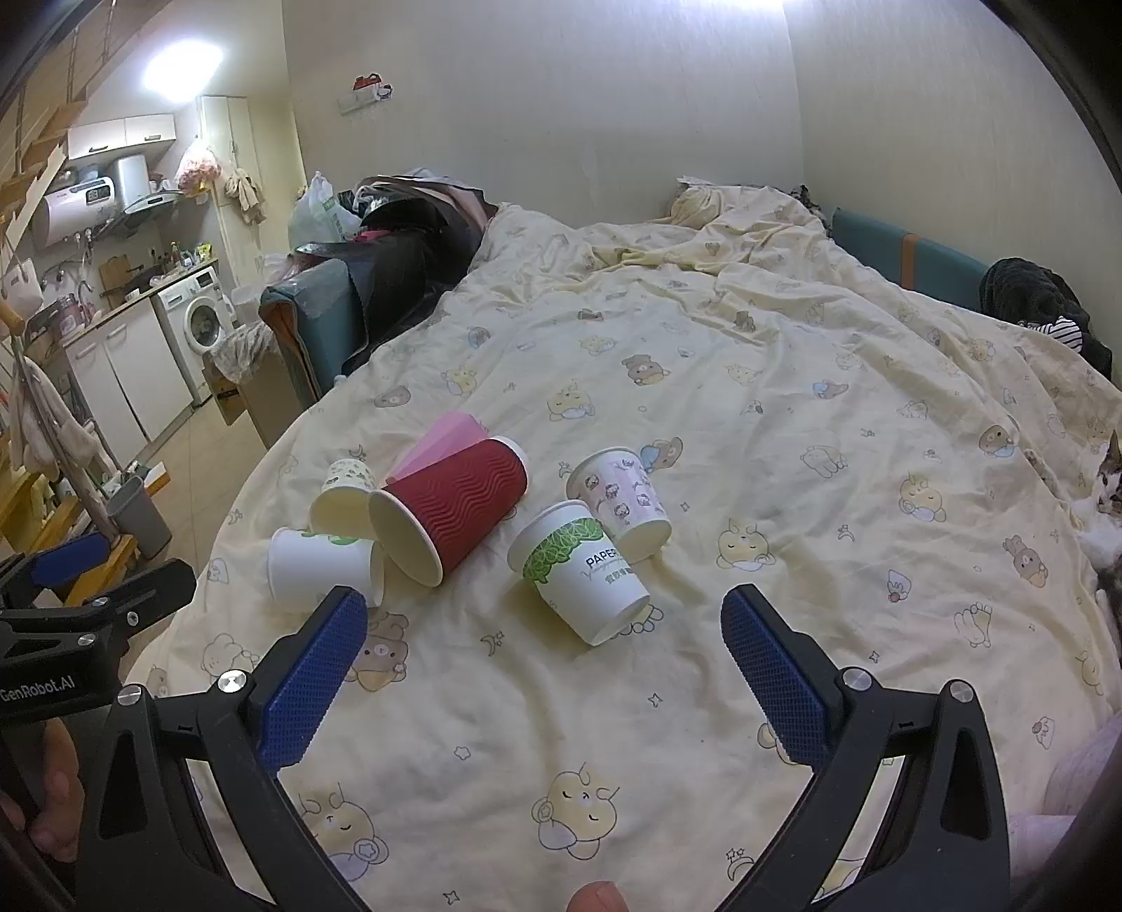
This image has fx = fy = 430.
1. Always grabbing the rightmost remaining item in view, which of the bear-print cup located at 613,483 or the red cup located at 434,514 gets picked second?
the red cup
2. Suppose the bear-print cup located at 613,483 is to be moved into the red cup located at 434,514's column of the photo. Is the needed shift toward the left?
yes
